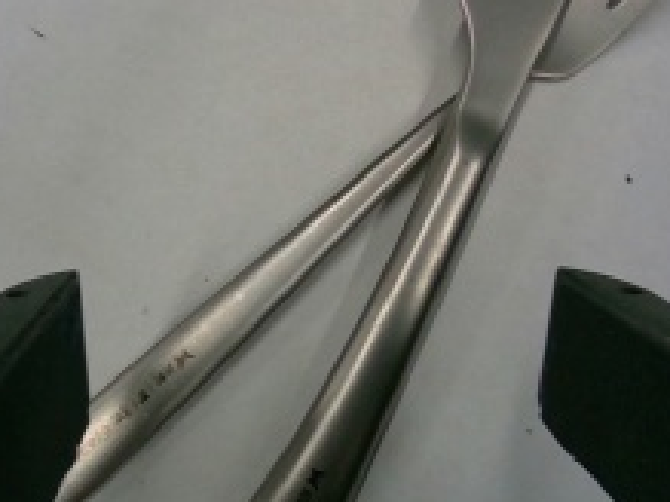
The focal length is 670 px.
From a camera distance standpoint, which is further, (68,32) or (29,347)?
(68,32)

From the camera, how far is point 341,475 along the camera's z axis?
124 millimetres

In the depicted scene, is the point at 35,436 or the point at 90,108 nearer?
the point at 35,436

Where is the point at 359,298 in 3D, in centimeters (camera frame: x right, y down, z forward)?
(0.5, 1.0, 13.6)

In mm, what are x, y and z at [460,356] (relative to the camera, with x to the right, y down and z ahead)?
(25, 21, 137)

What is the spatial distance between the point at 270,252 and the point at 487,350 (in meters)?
0.048

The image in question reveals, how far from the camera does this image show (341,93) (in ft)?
0.485

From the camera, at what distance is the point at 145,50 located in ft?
0.472

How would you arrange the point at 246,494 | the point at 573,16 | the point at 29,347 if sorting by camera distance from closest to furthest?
the point at 29,347
the point at 246,494
the point at 573,16

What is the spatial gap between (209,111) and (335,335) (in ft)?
0.180

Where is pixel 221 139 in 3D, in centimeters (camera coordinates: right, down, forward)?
(-2.5, -2.4, 14.1)

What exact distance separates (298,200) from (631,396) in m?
0.077

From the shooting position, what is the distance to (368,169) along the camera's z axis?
0.143 m

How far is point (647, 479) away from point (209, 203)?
0.092 meters

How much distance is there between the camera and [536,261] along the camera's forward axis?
5.68 inches

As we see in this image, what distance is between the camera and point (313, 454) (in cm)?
12.5

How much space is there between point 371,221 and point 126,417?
0.063 m

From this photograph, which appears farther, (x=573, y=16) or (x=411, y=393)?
(x=573, y=16)

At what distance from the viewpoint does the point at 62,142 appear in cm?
13.6

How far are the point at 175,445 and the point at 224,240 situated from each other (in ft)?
0.137

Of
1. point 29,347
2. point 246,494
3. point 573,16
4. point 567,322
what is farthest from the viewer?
point 573,16

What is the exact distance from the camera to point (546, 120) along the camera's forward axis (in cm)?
15.3

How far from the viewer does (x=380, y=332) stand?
0.132m
